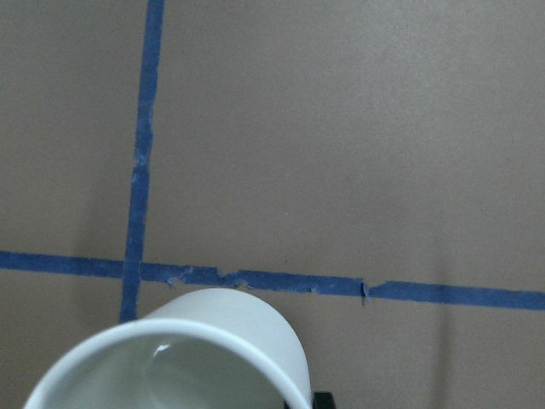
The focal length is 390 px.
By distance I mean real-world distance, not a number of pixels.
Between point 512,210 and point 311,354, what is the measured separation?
0.131 m

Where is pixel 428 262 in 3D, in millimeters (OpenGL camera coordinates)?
(82, -31, -208)

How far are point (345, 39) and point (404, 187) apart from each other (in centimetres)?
8.9

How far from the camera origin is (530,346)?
203mm

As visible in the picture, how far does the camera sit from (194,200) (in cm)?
21.5

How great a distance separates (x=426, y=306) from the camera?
206 millimetres

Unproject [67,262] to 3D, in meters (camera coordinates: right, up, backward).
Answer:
(-0.112, -0.032, -0.214)

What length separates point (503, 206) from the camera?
0.209 m

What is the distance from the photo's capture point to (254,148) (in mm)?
216

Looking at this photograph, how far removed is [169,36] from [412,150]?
0.492ft

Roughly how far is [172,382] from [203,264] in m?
0.061

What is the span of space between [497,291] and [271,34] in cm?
18.5

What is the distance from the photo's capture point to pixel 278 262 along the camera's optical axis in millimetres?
210

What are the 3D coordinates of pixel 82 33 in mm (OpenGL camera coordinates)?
(-109, 97, -225)

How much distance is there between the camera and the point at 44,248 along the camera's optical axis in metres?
0.215

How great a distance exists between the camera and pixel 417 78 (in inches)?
8.53

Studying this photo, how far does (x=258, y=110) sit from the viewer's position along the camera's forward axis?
218 millimetres

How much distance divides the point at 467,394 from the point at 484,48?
0.607 feet
